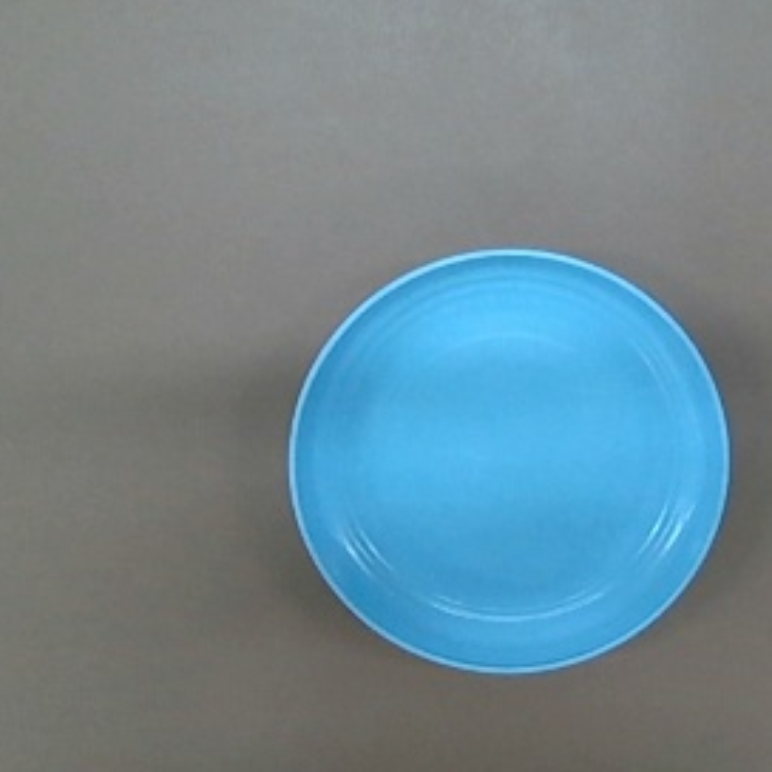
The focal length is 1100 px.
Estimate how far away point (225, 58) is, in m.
0.481
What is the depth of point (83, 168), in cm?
49.2
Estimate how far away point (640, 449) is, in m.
0.512
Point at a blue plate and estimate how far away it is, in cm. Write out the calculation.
Position in the image: (509, 432)
Endpoints: (290, 461), (728, 461)
Apparent size = 728 − 290 = 438 px
True size ≈ 19.6 cm
Depth = focal length × true size ÷ apparent size = 1100 × 19.6 ÷ 438 = 49.2 cm
